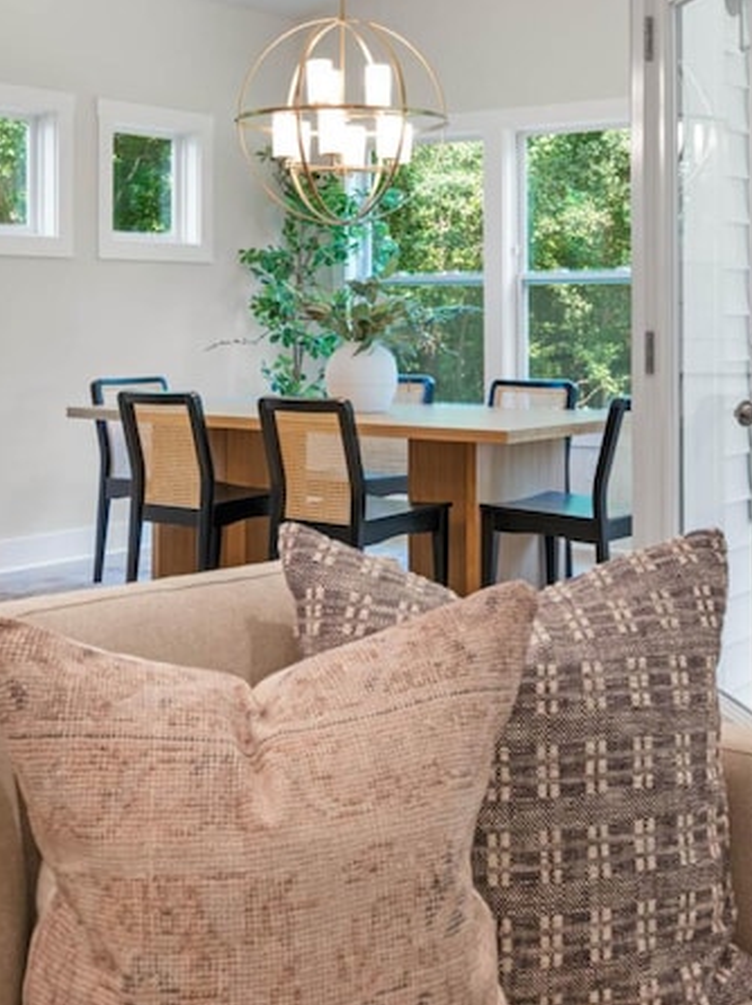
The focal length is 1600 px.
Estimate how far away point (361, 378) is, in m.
5.793
